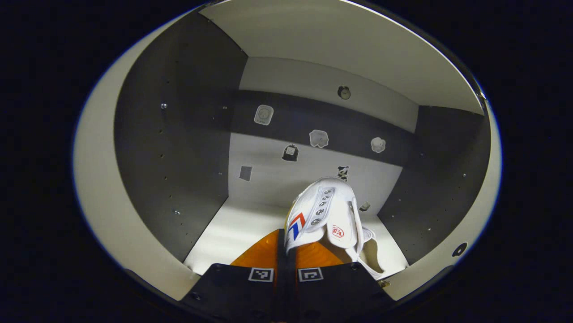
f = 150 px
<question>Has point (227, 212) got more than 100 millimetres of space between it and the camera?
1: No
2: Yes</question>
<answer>2</answer>
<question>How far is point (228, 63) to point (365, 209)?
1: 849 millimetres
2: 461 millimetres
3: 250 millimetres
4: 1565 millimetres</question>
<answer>2</answer>
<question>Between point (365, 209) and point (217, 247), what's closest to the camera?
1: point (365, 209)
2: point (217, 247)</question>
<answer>2</answer>
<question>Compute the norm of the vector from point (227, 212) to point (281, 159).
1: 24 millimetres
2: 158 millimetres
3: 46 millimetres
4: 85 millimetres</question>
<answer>2</answer>
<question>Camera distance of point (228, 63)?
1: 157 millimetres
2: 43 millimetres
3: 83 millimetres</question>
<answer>1</answer>
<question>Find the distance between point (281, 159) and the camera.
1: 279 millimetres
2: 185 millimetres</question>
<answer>1</answer>
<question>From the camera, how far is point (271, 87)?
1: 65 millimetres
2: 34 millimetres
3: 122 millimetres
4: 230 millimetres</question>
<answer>4</answer>
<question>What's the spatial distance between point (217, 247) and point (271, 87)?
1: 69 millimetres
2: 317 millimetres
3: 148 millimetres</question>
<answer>2</answer>
